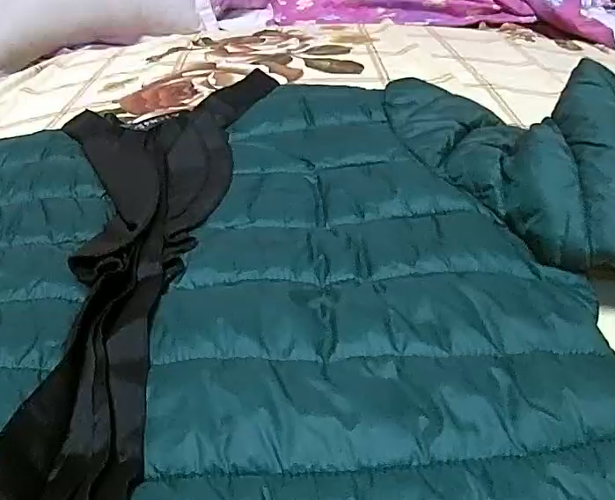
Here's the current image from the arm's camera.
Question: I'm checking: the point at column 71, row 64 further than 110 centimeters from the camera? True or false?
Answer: False.

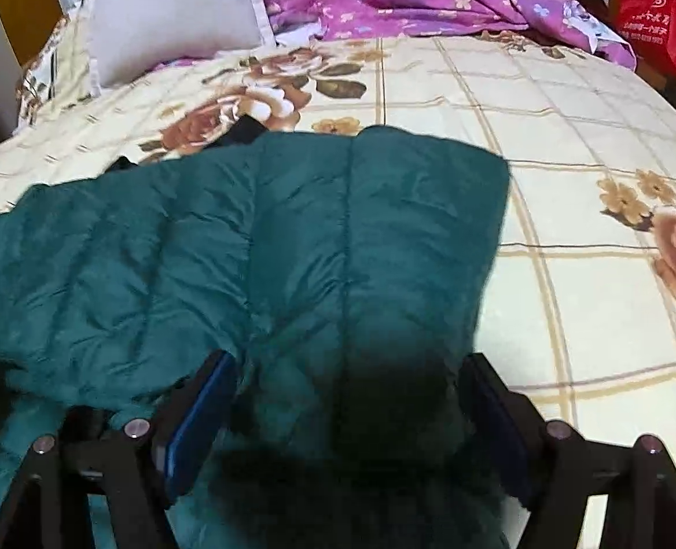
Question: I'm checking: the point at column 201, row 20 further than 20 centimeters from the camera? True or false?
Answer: True.

